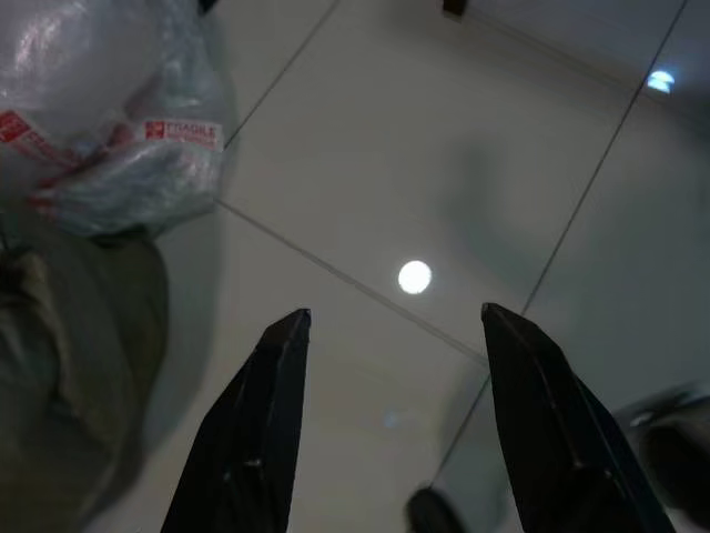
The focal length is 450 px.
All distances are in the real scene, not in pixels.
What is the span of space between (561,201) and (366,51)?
46.5 cm

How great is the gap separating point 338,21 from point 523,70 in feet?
1.227

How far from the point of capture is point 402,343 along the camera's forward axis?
2.390 ft

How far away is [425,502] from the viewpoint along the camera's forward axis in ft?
2.131

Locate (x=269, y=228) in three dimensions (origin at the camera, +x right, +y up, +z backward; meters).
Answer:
(-0.155, 0.063, -0.785)

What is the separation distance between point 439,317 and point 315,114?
433mm

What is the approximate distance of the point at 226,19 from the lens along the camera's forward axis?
34.65 inches

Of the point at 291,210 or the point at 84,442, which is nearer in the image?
the point at 84,442

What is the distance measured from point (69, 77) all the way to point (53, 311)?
305mm

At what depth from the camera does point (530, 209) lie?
0.801 metres

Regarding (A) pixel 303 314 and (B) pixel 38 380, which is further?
(B) pixel 38 380

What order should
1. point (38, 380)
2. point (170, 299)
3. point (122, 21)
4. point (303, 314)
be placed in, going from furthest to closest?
point (170, 299) → point (122, 21) → point (38, 380) → point (303, 314)

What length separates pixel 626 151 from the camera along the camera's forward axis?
0.835m

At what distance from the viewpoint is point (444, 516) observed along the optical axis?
636 mm

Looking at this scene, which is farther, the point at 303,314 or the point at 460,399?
the point at 460,399

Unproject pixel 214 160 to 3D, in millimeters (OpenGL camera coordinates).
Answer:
(-245, 177, -771)

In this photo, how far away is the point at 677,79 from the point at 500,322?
1023 mm

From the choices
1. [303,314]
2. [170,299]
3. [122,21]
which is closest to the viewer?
[303,314]

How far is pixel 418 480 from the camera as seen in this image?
2.183ft

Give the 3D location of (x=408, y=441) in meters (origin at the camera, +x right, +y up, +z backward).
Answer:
(0.075, -0.264, -0.680)

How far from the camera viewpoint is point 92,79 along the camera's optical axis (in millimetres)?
569

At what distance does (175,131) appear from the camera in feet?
2.357

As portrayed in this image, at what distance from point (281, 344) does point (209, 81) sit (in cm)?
82.9
